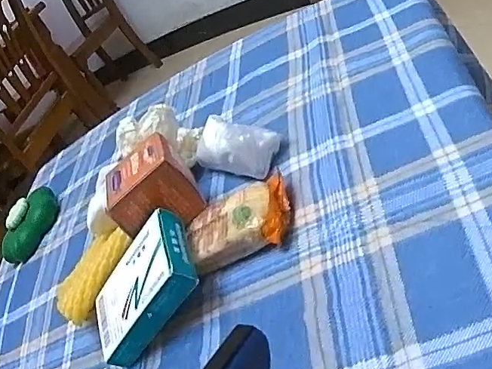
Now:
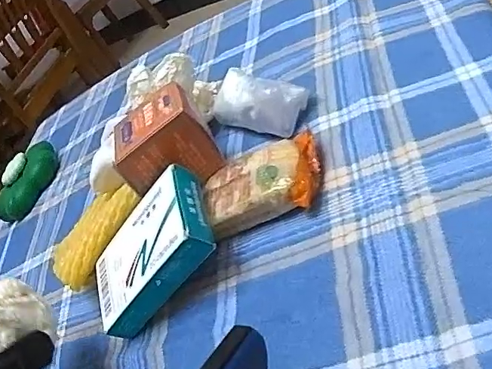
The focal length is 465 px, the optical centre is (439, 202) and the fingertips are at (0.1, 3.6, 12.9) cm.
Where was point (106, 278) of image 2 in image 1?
[105, 312]
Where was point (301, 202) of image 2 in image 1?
[273, 239]
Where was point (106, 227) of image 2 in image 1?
[104, 266]
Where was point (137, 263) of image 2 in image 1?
[130, 298]
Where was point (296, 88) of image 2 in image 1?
[268, 133]
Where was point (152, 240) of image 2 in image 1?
[143, 277]
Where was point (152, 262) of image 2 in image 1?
[143, 297]
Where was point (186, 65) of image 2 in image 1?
[169, 115]
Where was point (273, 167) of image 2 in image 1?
[247, 207]
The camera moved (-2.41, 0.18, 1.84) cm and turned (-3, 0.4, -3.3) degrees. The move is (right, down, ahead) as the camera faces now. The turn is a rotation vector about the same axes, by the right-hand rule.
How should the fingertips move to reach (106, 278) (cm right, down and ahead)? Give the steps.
Match in image 1: (105, 312)
Lens distortion: too large to triangulate
Depth ~ 20.5 cm
Right of the camera ~ -18.3 cm
Down from the camera ~ 4.2 cm
From the fingertips = (right, down, depth) - fingertips = (-18.3, 4.2, 20.5) - (0.1, 3.6, 12.9) = (-18.4, 0.6, 7.6) cm
Is that point where the fingertips would close? no
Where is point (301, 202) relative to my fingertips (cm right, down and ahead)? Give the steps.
Match in image 1: (273, 239)
Lens distortion: too large to triangulate
Depth ~ 21.7 cm
Right of the camera ~ -6.6 cm
Down from the camera ~ 0.0 cm
From the fingertips = (right, down, depth) - fingertips = (-6.6, 0.0, 21.7) - (0.1, 3.6, 12.9) = (-6.7, -3.6, 8.8) cm
Is that point where the fingertips would close? no
